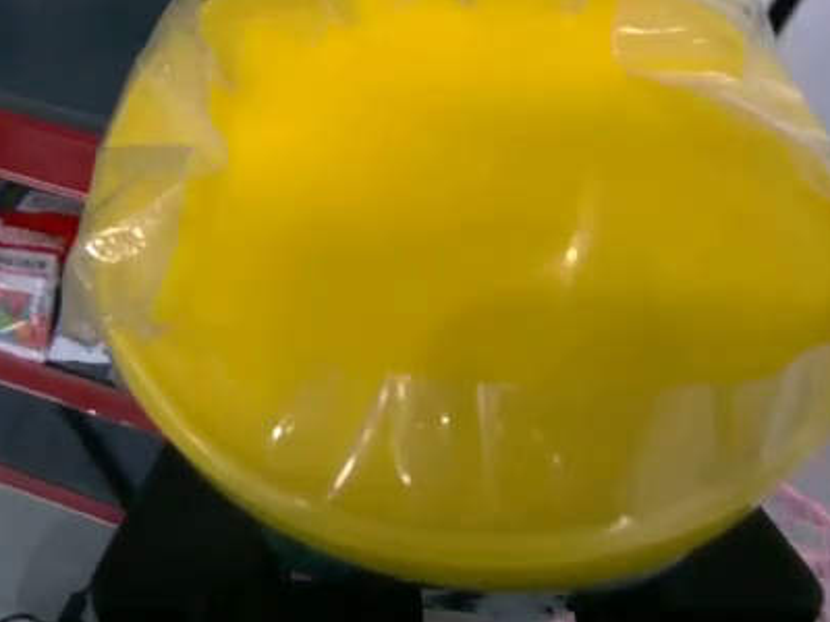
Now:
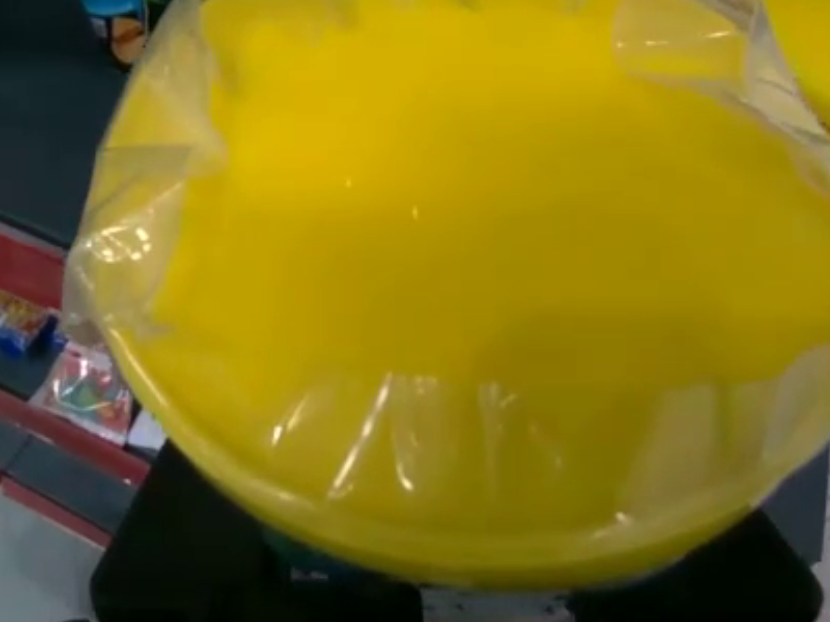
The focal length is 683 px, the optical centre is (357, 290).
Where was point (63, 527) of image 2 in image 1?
out of view
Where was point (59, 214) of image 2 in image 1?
out of view
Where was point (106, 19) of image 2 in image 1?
out of view
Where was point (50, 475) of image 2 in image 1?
out of view
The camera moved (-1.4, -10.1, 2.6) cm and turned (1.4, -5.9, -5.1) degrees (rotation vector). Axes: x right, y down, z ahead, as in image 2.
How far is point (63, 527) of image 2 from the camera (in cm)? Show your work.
Same point in image 1: out of view, so can't triangulate
Depth by eye ~ 115.3 cm
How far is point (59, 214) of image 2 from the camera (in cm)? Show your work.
Same point in image 1: out of view, so can't triangulate
Depth by eye ~ 39.8 cm
